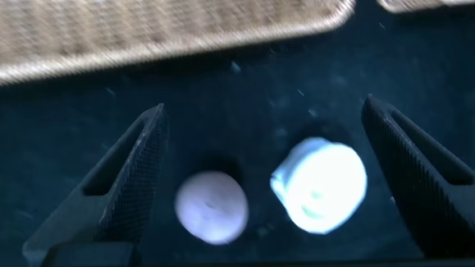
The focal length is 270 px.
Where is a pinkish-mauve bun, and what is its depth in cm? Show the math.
Location: (211, 198)
Edges: (186, 180), (240, 234)
Size in the image = sqrt((240 - 186)^2 + (234 - 180)^2) = 76 px
Actual size ≈ 7.4 cm
Distance = focal length * actual size / size in the image = 270 * 7.4 / 76 = 26.3 cm
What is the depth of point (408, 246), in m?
0.423
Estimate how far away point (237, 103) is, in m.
0.273
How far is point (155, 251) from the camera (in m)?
0.280
